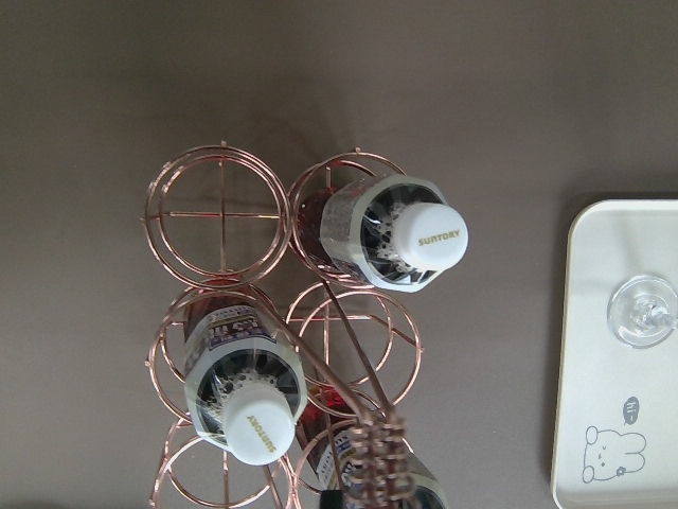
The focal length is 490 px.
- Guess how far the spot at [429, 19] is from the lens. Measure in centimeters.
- It's roughly 41.3 centimeters from the lens.
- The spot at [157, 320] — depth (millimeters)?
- It's about 437 millimeters away.
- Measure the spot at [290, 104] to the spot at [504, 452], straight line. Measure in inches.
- Approximately 15.0 inches.
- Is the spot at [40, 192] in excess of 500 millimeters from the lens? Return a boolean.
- false
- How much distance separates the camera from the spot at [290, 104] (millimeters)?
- Maybe 416 millimeters.
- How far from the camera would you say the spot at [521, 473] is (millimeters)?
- Close to 480 millimeters.
